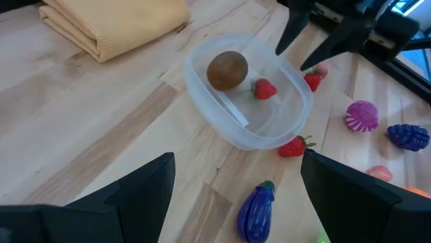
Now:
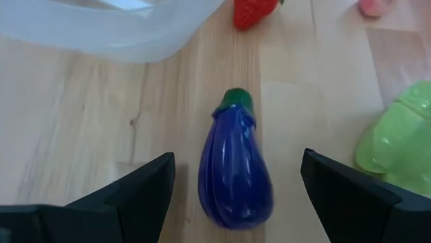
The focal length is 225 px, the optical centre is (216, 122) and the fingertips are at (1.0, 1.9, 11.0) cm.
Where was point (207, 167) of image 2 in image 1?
[246, 211]
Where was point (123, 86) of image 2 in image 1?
[220, 151]
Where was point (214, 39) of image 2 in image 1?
[266, 153]
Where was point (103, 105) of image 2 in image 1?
[208, 154]
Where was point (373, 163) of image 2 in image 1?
out of view
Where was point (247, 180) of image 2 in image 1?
[261, 228]
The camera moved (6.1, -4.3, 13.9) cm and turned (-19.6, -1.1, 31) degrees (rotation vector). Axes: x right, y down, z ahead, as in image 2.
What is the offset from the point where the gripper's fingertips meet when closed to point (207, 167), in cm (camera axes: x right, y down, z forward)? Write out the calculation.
Match in image 1: (246, 211)
Lens distortion: small
Corrected for the turn = (246, 211) rotated by (19.6, 1.1, -31) degrees = (268, 106)
Shift in x = 268 - 207 = 61 px
Pixels from centre = 268 - 216 = 52 px
Depth = (focal length · move right - pixels from centre · move ahead) / shift = (225 · 6.1 - 52 · 13.9) / 61 = (1372.5 - 722.8) / 61 = 649.7 / 61 = 10.7 cm
Right of the camera = (x - centre x) · depth / focal length = (207 - 216) · 10.7 / 225 = -0.4 cm
Down from the camera = (y - centre y) · depth / focal length = (167 - 122) · 10.7 / 225 = 2.1 cm
Offset = (right, down, depth) - fingertips = (-0.4, 2.1, 10.7) - (1.0, 1.9, 11.0) = (-1.4, 0.2, -0.3) cm
If I closed now, would that point be between the fingertips? yes
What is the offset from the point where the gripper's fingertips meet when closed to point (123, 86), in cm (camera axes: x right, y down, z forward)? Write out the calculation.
Match in image 1: (220, 151)
Lens distortion: small
Corrected for the turn = (220, 151) rotated by (19.6, 1.1, -31) degrees = (218, 69)
Shift in x = 218 - 123 = 95 px
Pixels from centre = 218 - 216 = 2 px
Depth = (focal length · move right - pixels from centre · move ahead) / shift = (225 · 6.1 - 2 · 13.9) / 95 = (1372.5 - 27.8) / 95 = 1344.7 / 95 = 14.2 cm
Right of the camera = (x - centre x) · depth / focal length = (123 - 216) · 14.2 / 225 = -5.9 cm
Down from the camera = (y - centre y) · depth / focal length = (86 - 122) · 14.2 / 225 = -2.3 cm
Offset = (right, down, depth) - fingertips = (-5.9, -2.3, 14.2) - (1.0, 1.9, 11.0) = (-6.9, -4.2, 3.2) cm
If I closed now, would that point be between the fingertips? no
